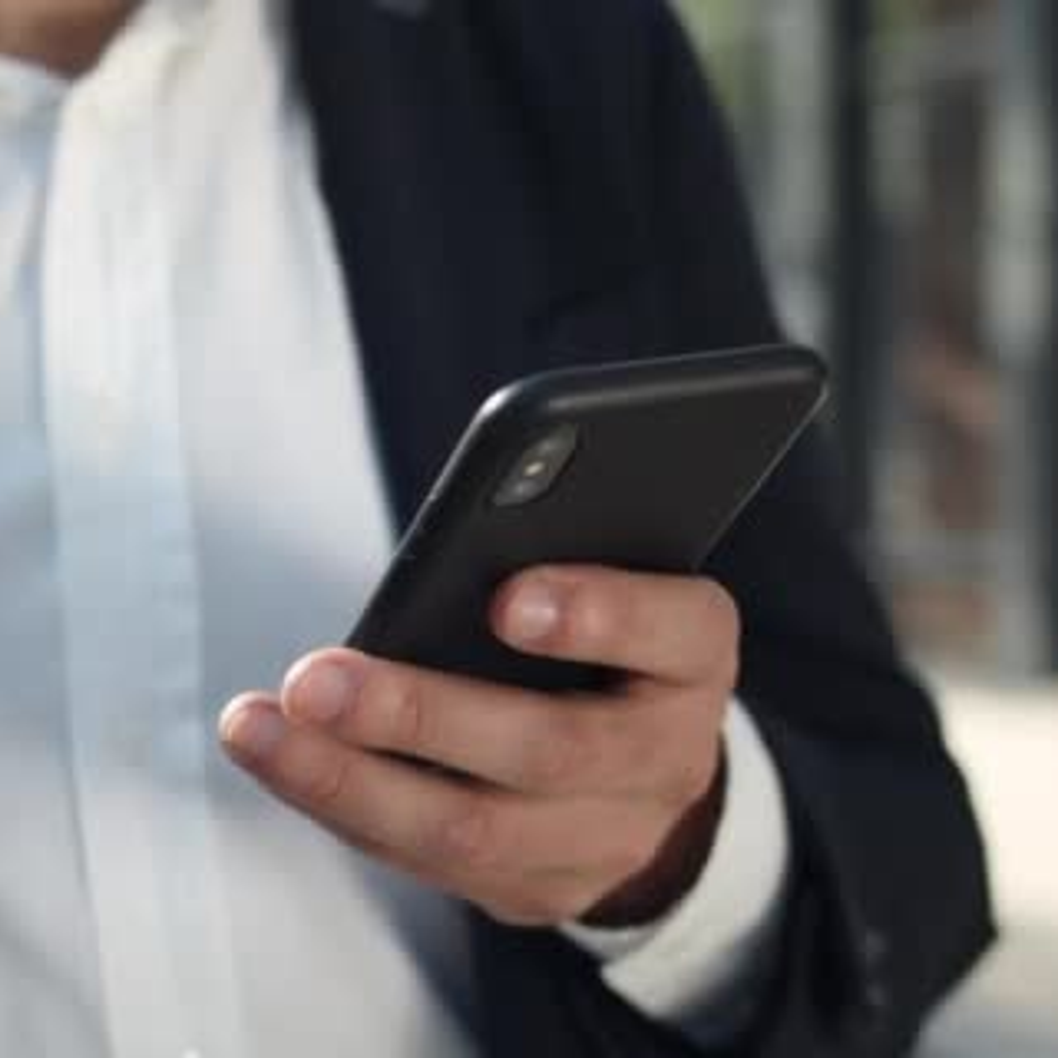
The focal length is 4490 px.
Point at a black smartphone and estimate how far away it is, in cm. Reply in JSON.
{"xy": [586, 494], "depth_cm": 100.2}
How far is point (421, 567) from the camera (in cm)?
100.0
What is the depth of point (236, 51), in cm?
117.4
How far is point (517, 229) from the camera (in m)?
1.150
